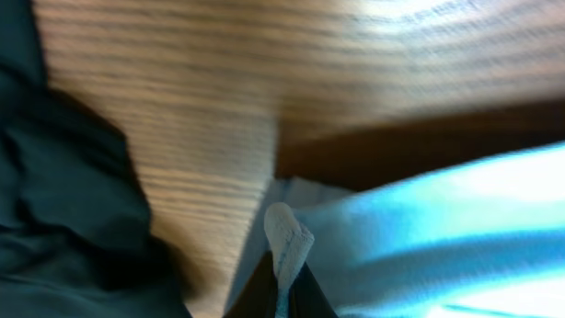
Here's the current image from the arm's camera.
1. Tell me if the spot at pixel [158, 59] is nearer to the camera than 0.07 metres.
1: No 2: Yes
1
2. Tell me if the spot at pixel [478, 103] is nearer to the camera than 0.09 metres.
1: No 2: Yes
1
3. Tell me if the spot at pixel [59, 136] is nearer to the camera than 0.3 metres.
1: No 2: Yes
2
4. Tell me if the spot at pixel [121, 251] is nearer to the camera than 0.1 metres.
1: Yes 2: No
2
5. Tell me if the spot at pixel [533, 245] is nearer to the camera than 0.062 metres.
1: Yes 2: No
2
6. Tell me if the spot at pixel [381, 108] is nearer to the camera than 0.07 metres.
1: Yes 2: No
2
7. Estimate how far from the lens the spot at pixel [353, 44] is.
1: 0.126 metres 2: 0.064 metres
1
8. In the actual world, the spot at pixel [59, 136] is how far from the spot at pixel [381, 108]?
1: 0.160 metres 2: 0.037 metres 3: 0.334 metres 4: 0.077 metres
1
